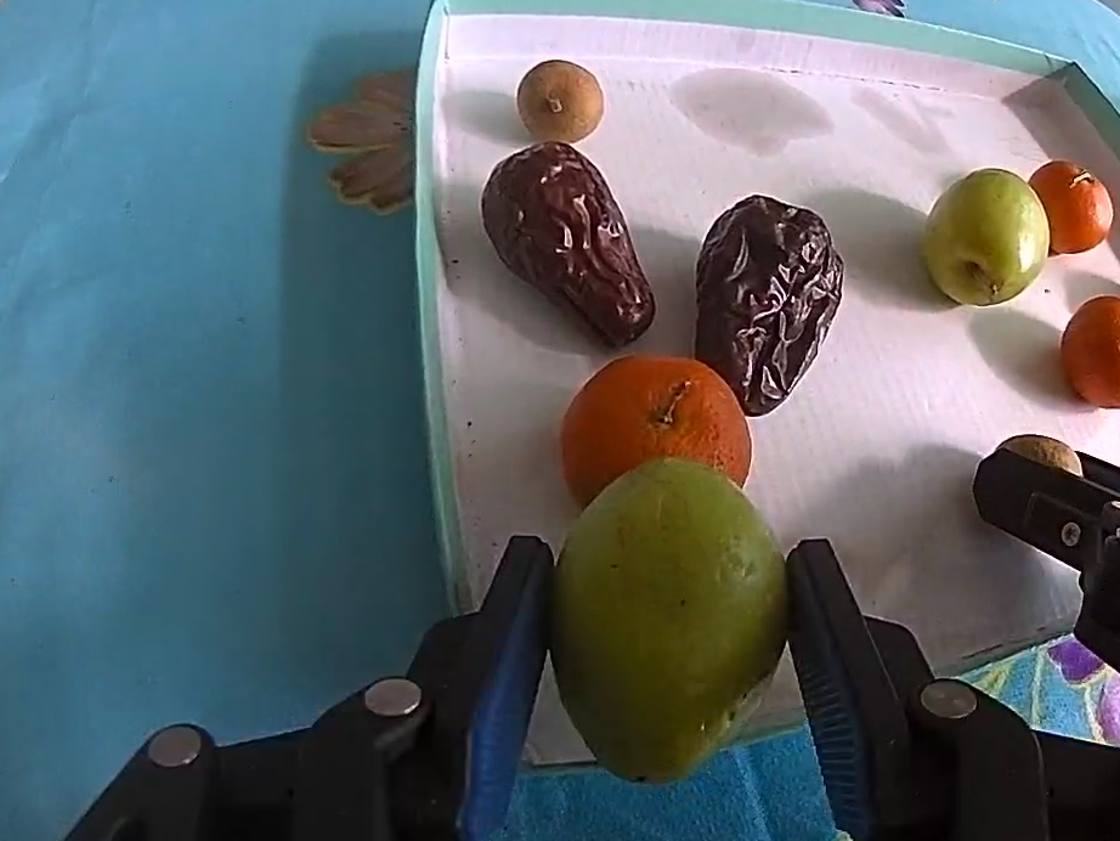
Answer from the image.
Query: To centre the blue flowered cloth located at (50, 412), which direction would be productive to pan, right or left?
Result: left
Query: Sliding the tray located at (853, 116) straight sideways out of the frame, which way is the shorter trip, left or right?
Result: right
